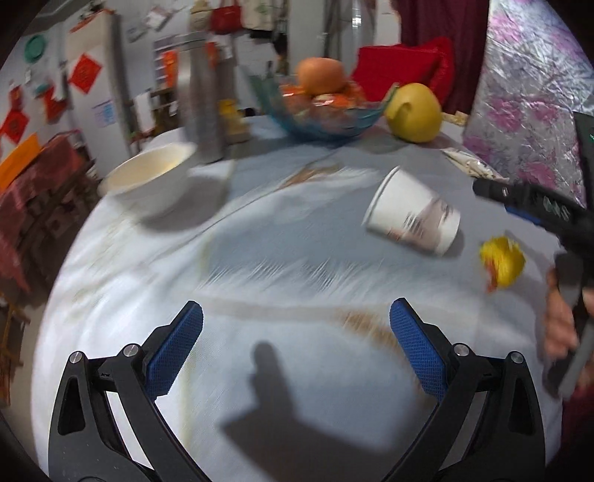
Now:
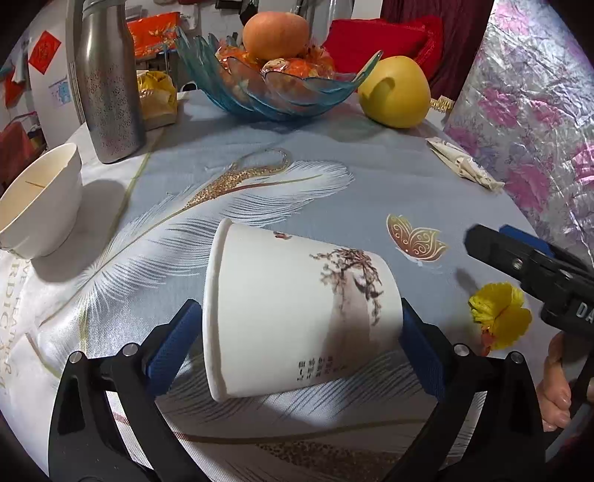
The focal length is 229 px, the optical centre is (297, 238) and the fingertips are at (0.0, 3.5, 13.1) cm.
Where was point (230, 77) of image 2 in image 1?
[292, 108]
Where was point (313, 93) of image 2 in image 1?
[352, 119]
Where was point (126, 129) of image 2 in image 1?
[215, 141]
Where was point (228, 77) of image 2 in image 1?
[290, 108]
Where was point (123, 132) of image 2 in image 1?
[212, 143]
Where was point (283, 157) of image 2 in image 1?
[336, 163]
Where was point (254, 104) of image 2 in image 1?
[310, 127]
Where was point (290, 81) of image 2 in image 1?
[335, 111]
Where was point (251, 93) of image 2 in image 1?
[307, 120]
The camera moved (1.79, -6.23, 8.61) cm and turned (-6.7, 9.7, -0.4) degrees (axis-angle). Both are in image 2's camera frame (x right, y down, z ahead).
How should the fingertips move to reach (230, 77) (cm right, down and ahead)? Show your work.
Match in image 1: (292, 108)
Lens distortion: too large to triangulate
Depth ≈ 20.6 cm
Right of the camera ≈ -7.7 cm
Down from the camera ≈ -18.4 cm
Offset = (right, down, depth) - fingertips = (-7.7, -18.4, 20.6) - (0.0, 3.5, 13.1) = (-7.7, -21.9, 7.5) cm
Would closing now pinch that exact spot? no
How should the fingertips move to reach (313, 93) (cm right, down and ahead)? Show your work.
Match in image 1: (352, 119)
Lens distortion: too large to triangulate
Depth ≈ 22.8 cm
Right of the camera ≈ 1.9 cm
Down from the camera ≈ -16.9 cm
Offset = (right, down, depth) - fingertips = (1.9, -16.9, 22.8) - (0.0, 3.5, 13.1) = (1.9, -20.4, 9.7) cm
Would closing now pinch that exact spot? no
